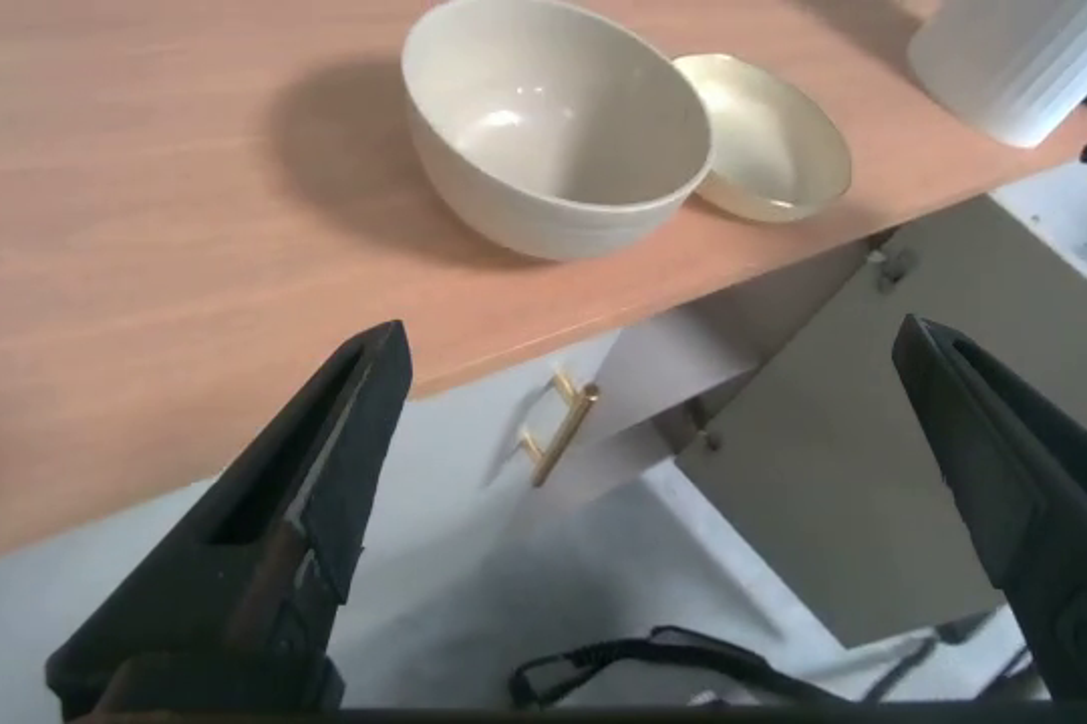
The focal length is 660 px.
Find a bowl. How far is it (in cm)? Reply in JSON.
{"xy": [558, 119], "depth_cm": 35.5}
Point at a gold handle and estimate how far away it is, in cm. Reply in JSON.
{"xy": [580, 399], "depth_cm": 40.2}
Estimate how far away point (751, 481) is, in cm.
94.4
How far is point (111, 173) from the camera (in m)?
0.261
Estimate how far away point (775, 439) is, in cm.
87.1
